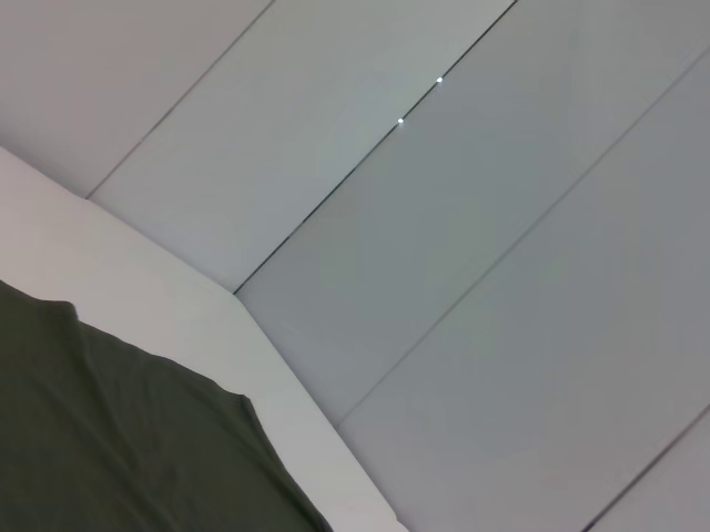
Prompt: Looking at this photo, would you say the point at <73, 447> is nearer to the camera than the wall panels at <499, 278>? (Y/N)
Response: Y

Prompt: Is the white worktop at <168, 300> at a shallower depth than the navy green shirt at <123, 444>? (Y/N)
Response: N

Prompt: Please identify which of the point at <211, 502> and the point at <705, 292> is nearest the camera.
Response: point at <211, 502>

